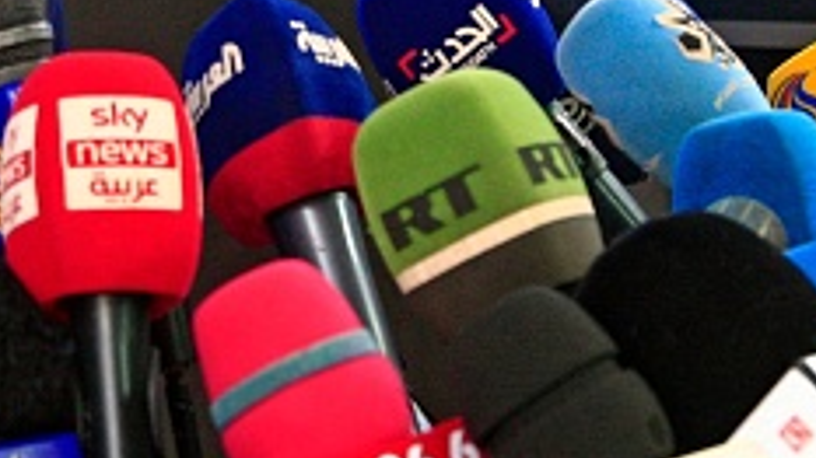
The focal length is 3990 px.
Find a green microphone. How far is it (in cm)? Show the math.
Position in the image: (471, 197)
Edges: (411, 89), (523, 284)
Apparent span = √((523 - 411)² + (284 - 89)²) = 225 px
Physical span ≈ 7.8 cm
Distance from the camera = focal length · physical span / apparent span = 3990 · 7.8 / 225 = 138.3 cm
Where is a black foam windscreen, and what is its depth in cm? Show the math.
Position in the image: (705, 319)
Edges: (597, 256), (789, 368)
Apparent span = √((789 - 597)² + (368 - 256)²) = 222 px
Physical span ≈ 7.3 cm
Distance from the camera = focal length · physical span / apparent span = 3990 · 7.3 / 222 = 131.2 cm
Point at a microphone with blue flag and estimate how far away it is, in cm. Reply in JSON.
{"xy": [478, 33], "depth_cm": 164.5}
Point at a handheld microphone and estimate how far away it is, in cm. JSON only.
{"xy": [285, 141], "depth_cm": 150.3}
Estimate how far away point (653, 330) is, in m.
1.30
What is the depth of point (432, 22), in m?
1.65
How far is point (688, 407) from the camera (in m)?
1.29
